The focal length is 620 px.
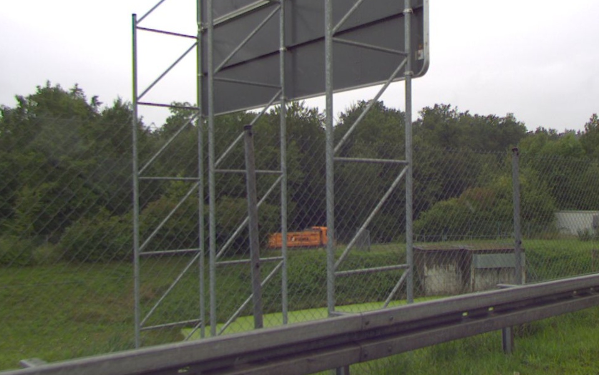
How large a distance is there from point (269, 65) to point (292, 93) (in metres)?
0.63

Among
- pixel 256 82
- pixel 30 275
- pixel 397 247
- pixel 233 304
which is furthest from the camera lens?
pixel 397 247

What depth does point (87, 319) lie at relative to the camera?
35.8 m

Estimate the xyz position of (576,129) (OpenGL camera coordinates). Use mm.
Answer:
(35037, 7035, -76302)

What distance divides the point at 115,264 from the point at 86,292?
12.6ft

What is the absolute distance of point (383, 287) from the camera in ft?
149

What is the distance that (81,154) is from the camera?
186ft

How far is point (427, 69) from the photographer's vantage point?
5.77 m

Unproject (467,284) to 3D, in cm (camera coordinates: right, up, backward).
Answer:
(1295, -716, -4694)

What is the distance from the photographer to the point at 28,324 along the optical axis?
1342 inches

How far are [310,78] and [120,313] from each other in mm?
32475

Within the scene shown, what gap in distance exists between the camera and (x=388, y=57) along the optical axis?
6.29 meters

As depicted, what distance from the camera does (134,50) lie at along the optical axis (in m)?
8.60

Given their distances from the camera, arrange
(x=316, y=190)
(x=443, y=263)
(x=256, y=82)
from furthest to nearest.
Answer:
(x=316, y=190)
(x=443, y=263)
(x=256, y=82)

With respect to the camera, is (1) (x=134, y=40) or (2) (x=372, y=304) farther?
(2) (x=372, y=304)

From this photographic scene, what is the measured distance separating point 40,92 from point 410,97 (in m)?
58.5

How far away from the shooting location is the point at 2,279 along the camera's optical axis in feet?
121

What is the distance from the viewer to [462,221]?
2307 inches

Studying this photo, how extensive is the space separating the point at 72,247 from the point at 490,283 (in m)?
29.7

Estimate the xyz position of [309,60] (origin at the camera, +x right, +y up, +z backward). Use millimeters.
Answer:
(121, 1451, -7367)

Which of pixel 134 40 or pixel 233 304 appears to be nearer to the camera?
pixel 134 40

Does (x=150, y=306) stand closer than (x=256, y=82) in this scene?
No

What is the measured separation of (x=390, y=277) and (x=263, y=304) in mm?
10530
